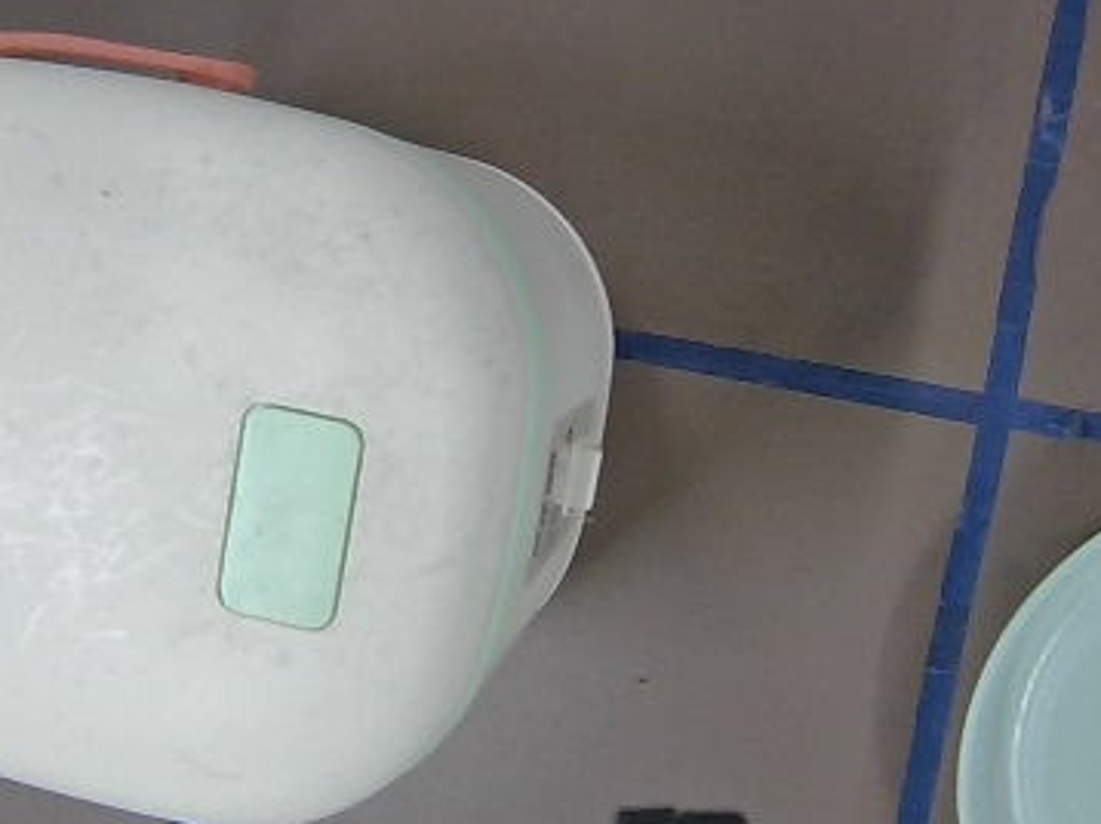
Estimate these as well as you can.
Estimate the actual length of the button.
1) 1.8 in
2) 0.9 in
1
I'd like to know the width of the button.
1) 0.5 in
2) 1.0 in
2
